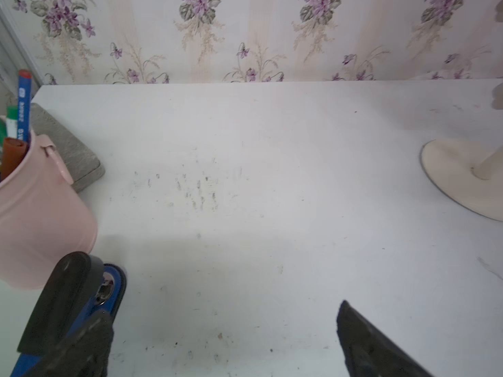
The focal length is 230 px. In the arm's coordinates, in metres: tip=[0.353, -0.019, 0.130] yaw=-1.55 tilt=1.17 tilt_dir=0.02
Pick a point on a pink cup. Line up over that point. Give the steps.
Pink cup: pixel (18, 229)
Where the gripper would land: (225, 357)
Offset right in the image ≈ -0.141 m
Offset up in the image ≈ 0.060 m
Image right, in the arm's axes = (cos(yaw), sin(yaw)) = (cos(-1.55), sin(-1.55)) = (0.021, -1.000)
Image up, in the arm's axes = (-sin(yaw), cos(yaw)) = (1.000, 0.021)
Move = offset right × image right + offset up × image up = -0.141 × (0.021, -1.000) + 0.060 × (1.000, 0.021) = (0.057, 0.142) m
New position = tip + move = (0.353, -0.019) + (0.057, 0.142) = (0.410, 0.123) m
Distance to move = √(0.057² + 0.142²) = 0.153 m
Already lined up (within 0.02 m)? 0.153 ≥ 0.02, so no
